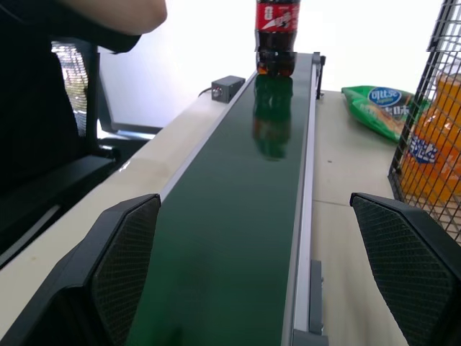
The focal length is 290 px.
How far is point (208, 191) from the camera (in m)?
0.183
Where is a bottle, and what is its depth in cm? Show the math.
Pixel: (277, 16)
Edge pixels: (255, 36), (294, 38)
Apparent span = √((294 − 255)² + (38 − 36)²) = 39 px
Physical span ≈ 5.1 cm
Distance from the camera = focal length × physical span ÷ apparent span = 290 × 5.1 ÷ 39 = 37.9 cm
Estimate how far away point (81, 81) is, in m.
0.689
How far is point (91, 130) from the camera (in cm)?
68.1
